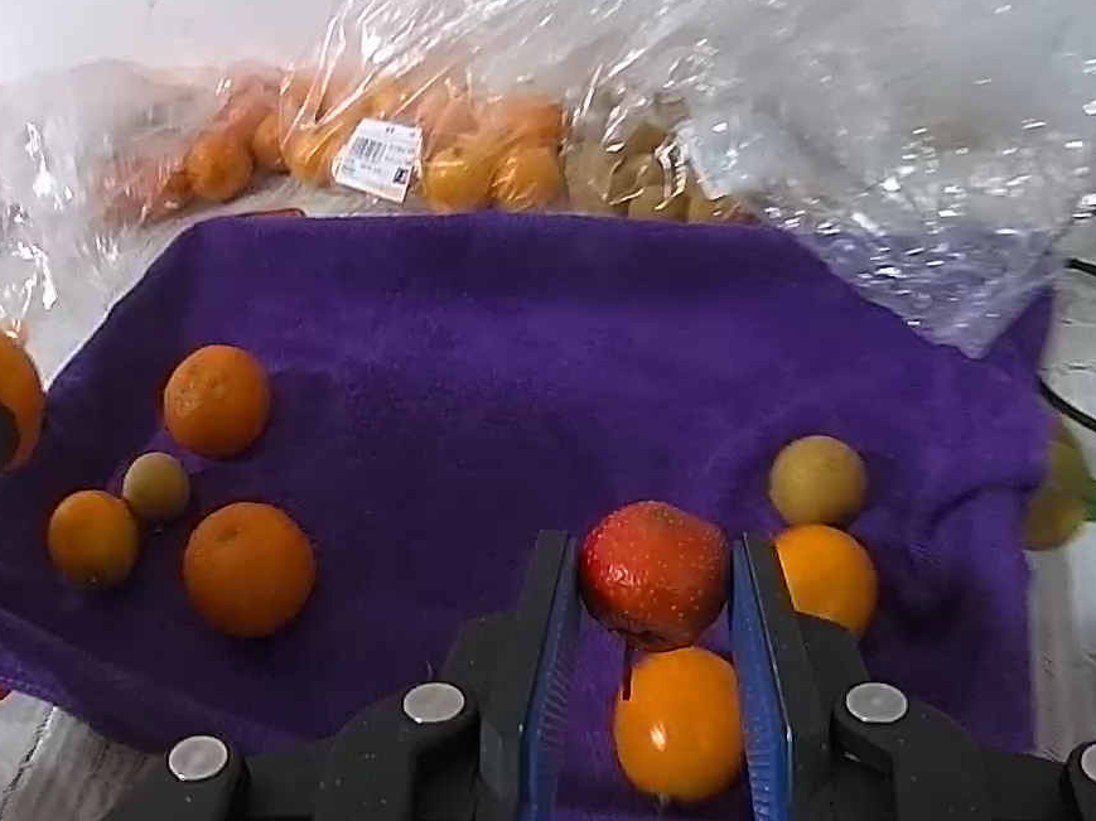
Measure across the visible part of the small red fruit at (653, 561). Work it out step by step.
Real size ≈ 2.3 cm
Endpoints: (653, 501), (653, 650)
Apparent size = 650 - 501 = 149 px
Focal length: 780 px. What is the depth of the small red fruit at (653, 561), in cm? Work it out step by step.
Distance from the camera = focal length · real size / apparent size = 780 · 2.3 / 149 = 12.0 cm
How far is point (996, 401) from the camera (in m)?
0.199
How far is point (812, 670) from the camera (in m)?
0.087
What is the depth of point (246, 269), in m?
0.306
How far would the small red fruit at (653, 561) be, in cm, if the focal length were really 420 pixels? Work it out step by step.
Distance from the camera = focal length · real size / apparent size = 420 · 2.3 / 149 = 6.5 cm
